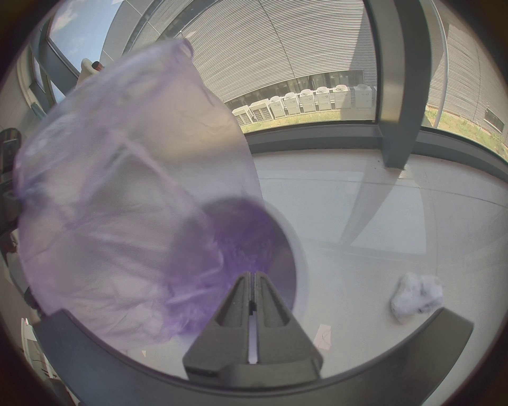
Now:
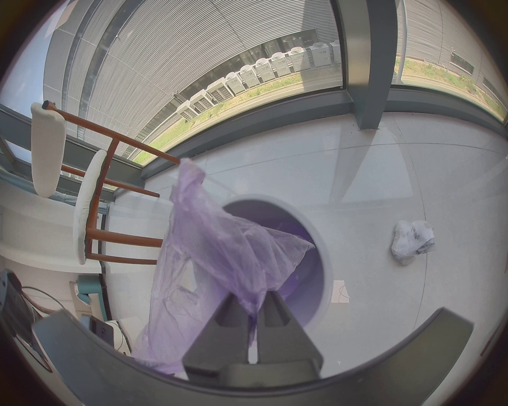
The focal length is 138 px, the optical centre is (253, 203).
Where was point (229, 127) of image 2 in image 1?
[258, 139]
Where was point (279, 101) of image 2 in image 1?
[311, 124]
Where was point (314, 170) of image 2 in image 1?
[330, 198]
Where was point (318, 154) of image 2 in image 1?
[337, 183]
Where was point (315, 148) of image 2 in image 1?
[336, 176]
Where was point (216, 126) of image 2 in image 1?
[247, 136]
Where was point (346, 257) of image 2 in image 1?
[340, 300]
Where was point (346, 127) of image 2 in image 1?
[371, 162]
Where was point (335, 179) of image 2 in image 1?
[350, 212]
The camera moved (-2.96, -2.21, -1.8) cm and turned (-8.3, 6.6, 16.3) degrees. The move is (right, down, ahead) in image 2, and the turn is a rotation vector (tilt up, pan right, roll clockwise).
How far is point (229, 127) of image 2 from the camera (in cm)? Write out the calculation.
In image 1: (258, 139)
Lens distortion: too large to triangulate
Estimated depth: about 53.2 cm
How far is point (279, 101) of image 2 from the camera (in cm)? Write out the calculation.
In image 1: (311, 124)
Lens distortion: too large to triangulate
Estimated depth: about 44.1 cm
